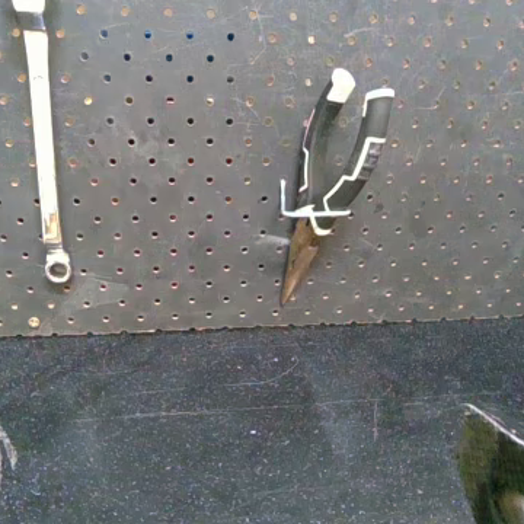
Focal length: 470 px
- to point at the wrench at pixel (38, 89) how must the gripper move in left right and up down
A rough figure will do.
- left 5 in and up 2 in
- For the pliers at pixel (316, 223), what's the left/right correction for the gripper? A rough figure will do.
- right 2 in
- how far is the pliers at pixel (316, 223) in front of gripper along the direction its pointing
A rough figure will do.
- about 9 in
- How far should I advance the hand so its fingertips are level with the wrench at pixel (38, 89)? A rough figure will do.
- about 9 in
